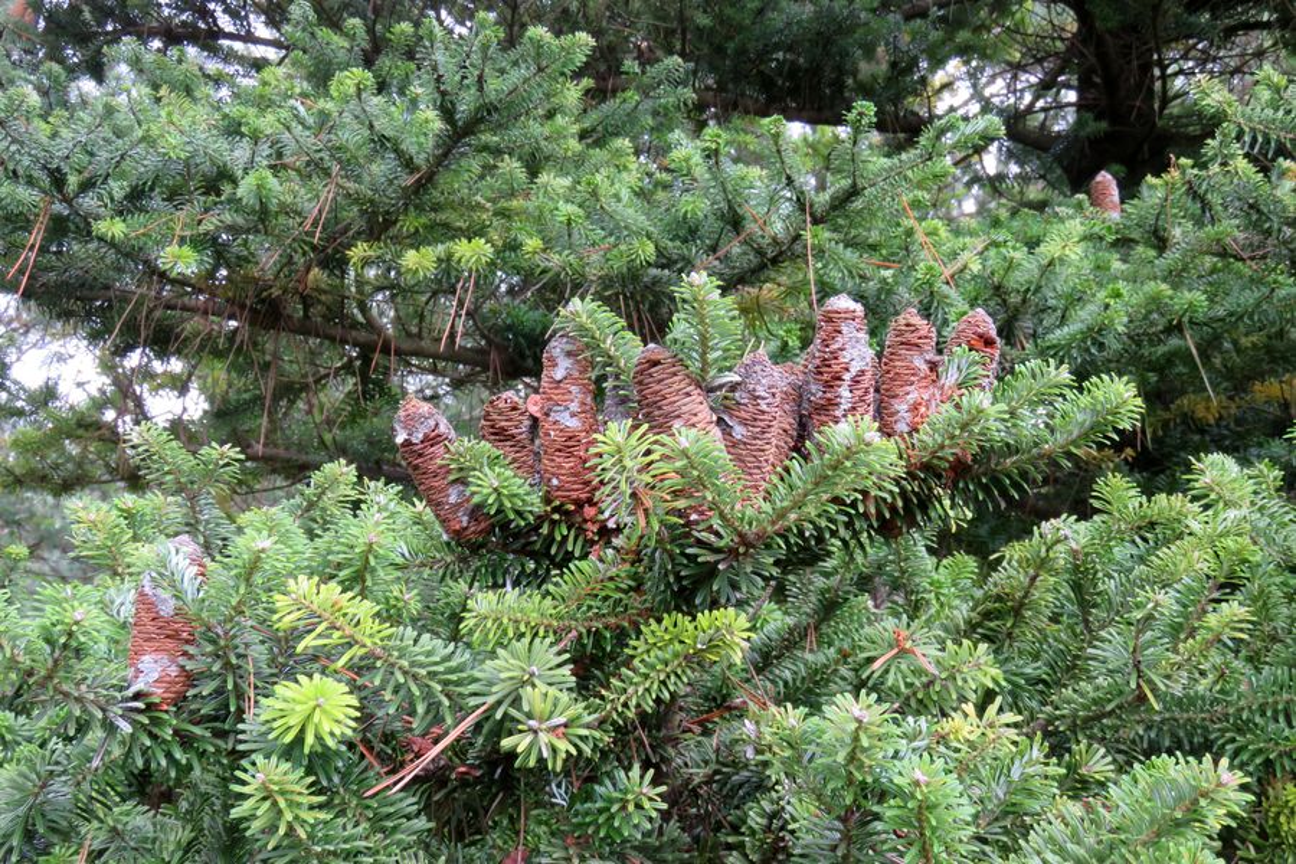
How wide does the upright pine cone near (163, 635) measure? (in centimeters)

That'd be about 2.6 cm.

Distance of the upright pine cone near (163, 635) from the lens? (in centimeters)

50.4 cm.

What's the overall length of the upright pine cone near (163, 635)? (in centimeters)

I'd say 7.2 cm.

